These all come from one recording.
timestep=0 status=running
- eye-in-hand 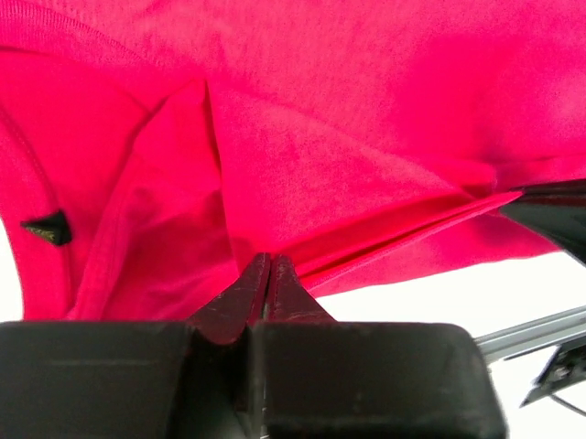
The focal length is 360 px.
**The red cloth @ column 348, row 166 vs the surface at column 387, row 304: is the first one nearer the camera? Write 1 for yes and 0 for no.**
1

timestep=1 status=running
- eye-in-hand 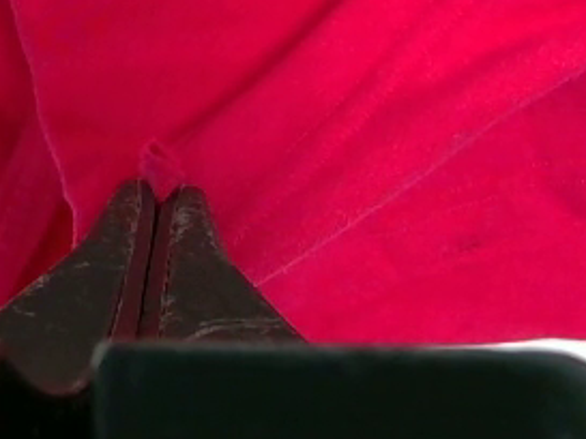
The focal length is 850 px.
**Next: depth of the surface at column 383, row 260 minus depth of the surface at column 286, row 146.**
Around 50 mm, I think.

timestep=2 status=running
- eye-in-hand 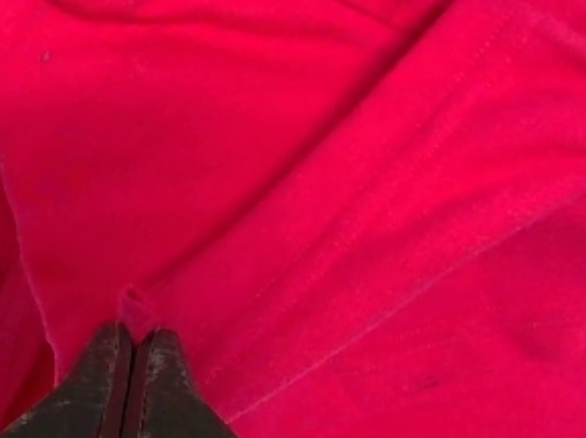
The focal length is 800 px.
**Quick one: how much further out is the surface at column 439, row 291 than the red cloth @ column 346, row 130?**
35 mm.

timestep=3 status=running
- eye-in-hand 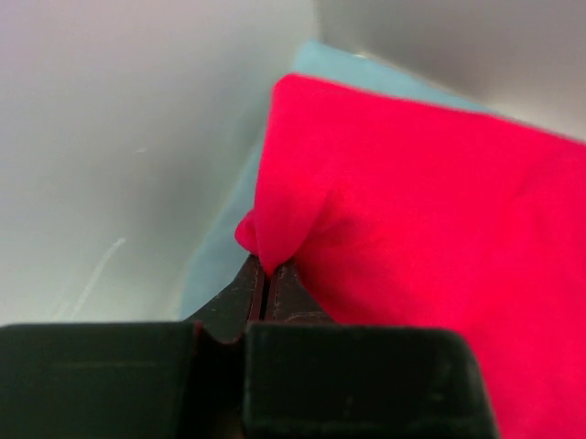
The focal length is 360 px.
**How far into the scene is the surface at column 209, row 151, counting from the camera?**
Depth: 248 mm.

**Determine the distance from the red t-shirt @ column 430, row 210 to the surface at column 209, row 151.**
Somewhere around 153 mm.

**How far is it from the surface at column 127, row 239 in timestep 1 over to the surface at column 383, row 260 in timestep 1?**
Looks like 153 mm.

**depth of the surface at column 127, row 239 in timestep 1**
Estimated at 113 mm.

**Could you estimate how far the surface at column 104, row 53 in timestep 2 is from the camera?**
Approximately 201 mm.

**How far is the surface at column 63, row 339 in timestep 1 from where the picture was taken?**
Estimated at 80 mm.

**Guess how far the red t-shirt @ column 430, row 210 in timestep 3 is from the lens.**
The red t-shirt @ column 430, row 210 in timestep 3 sits about 161 mm away.

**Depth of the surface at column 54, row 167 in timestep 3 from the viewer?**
Roughly 149 mm.

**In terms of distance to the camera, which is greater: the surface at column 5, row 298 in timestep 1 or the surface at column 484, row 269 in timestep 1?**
It's the surface at column 484, row 269 in timestep 1.

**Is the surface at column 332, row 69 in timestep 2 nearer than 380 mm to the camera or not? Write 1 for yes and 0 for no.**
1

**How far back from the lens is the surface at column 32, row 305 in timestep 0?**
Maybe 180 mm.

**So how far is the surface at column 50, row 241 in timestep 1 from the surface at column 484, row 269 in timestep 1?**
131 mm

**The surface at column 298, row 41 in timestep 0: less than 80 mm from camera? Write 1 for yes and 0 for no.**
0

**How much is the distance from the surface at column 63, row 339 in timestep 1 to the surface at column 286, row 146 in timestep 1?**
Roughly 132 mm.

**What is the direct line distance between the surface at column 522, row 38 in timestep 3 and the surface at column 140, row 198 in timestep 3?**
I'd say 246 mm.

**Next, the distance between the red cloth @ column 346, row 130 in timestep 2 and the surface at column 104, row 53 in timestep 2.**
My estimate is 67 mm.

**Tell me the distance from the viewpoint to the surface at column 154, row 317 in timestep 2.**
It's 197 mm away.

